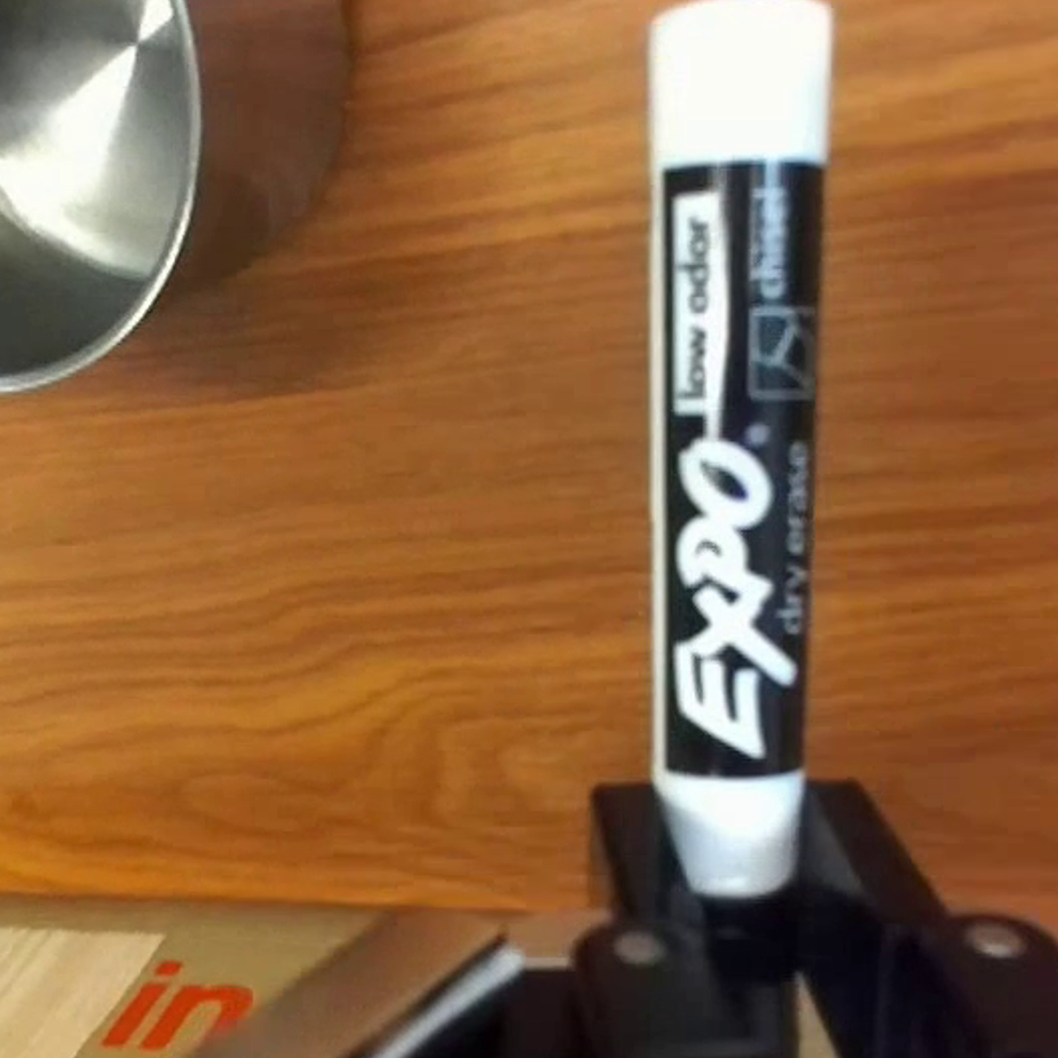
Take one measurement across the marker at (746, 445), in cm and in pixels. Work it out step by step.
Physical size ≈ 1.6 cm
Endpoints: (653, 445), (812, 445)
Size in pixels = 812 - 653 = 159 px
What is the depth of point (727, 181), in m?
0.137
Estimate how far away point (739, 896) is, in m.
0.157
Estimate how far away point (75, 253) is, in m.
0.301
